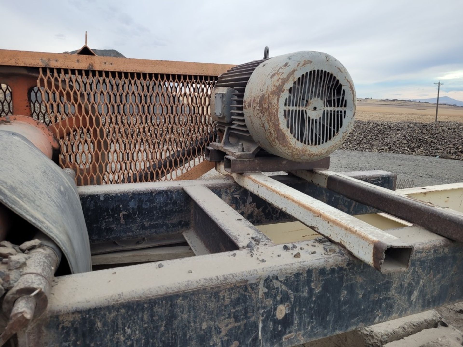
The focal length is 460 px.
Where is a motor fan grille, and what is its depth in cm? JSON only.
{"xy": [316, 107], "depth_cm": 192.9}
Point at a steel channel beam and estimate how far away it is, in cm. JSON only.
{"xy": [174, 206], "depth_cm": 214.3}
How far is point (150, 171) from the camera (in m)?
2.610
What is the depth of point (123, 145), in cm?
248.9
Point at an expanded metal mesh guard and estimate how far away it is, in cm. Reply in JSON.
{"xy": [125, 122], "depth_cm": 247.0}
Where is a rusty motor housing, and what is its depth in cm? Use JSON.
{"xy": [284, 106], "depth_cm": 184.7}
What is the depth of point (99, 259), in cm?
208.4
